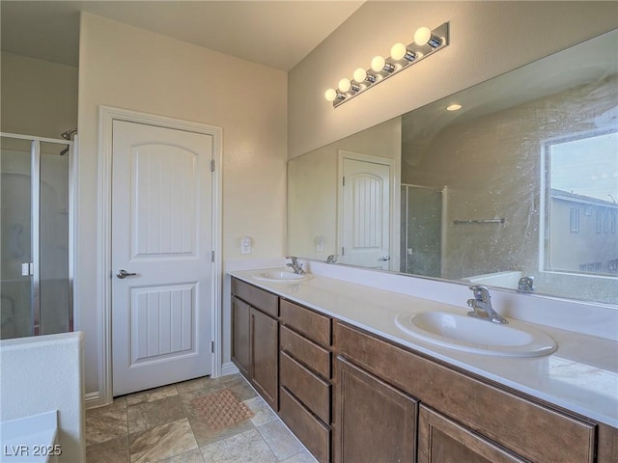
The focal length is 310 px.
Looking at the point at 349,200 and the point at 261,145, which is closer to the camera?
the point at 349,200

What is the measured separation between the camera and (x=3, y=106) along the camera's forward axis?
2.50 m

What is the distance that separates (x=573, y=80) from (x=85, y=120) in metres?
2.65

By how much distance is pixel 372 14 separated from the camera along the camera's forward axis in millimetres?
1898

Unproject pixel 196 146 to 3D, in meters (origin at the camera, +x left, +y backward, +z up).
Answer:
(0.90, -2.45, 0.68)

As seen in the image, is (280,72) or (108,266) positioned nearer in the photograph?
(108,266)

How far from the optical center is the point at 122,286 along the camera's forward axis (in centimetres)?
220

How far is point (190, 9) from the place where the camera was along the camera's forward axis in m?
2.02

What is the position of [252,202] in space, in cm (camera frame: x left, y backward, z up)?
(50, -270, 26)

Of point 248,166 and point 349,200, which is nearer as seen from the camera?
point 349,200

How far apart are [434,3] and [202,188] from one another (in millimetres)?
1925

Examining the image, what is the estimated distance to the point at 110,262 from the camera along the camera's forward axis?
2.15 meters

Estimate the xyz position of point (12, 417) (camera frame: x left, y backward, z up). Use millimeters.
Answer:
(971, -1001, -608)

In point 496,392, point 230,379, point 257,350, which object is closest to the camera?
point 496,392

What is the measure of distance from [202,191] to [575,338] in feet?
7.76

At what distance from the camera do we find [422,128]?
164cm

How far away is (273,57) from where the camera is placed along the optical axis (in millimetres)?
2611

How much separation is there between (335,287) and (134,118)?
6.14 feet

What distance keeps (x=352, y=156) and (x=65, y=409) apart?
6.42 ft

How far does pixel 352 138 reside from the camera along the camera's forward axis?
2.12m

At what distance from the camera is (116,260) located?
7.14ft

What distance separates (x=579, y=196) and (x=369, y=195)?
109cm

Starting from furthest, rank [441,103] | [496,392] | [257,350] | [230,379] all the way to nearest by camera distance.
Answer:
[230,379] > [257,350] > [441,103] > [496,392]
